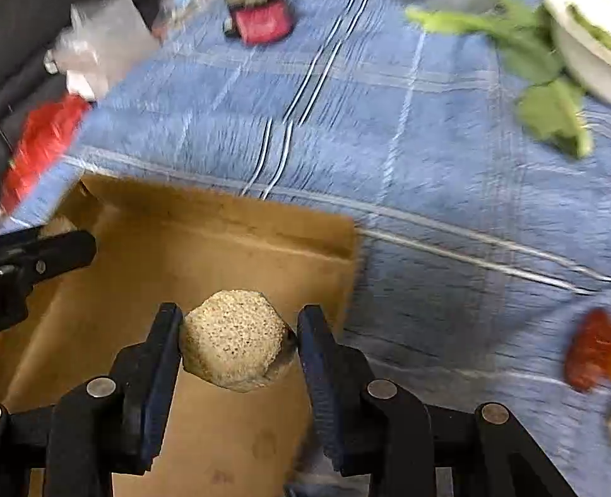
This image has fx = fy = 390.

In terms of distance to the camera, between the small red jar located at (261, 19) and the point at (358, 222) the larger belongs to the small red jar located at (261, 19).
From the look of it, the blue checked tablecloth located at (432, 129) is 25.2 centimetres from the camera.
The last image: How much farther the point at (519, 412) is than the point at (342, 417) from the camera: 8.9 centimetres.
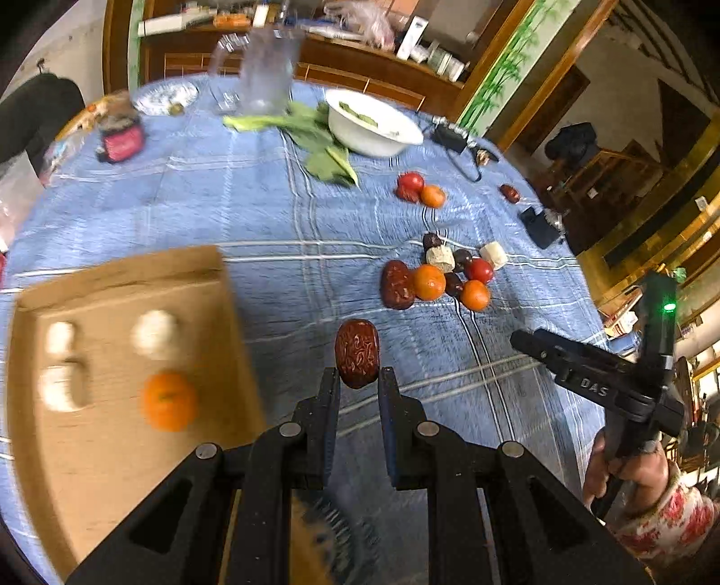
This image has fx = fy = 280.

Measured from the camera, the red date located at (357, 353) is 11.9 centimetres away.
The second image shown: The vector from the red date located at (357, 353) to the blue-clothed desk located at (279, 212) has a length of 18.2 centimetres.
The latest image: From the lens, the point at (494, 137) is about 89.6 centimetres away.
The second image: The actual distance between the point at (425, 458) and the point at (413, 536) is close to 15.2 centimetres.
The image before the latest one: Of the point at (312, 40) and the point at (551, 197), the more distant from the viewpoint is the point at (312, 40).
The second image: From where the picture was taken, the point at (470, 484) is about 5.4 centimetres away.
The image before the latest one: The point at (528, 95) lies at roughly 25.2 centimetres from the camera.
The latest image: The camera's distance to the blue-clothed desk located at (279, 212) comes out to 24.6 centimetres.
